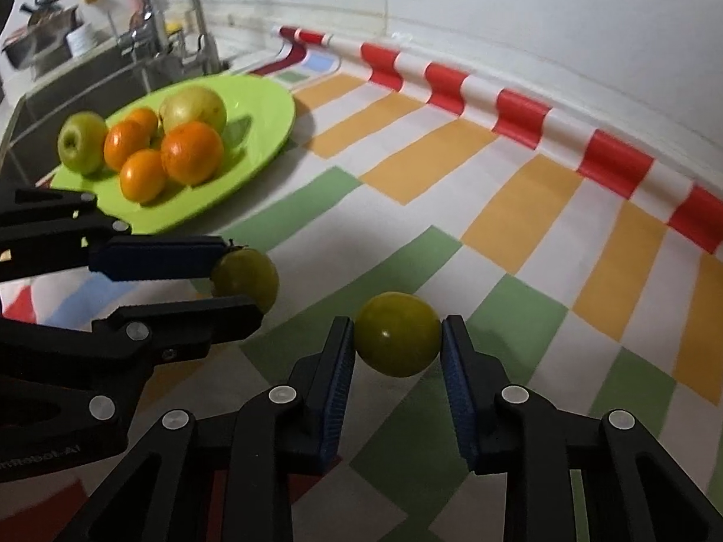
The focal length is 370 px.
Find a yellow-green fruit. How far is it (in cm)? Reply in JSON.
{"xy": [398, 342], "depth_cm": 10.6}
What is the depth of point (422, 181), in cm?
22.1
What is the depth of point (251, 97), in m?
0.279
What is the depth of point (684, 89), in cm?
16.4
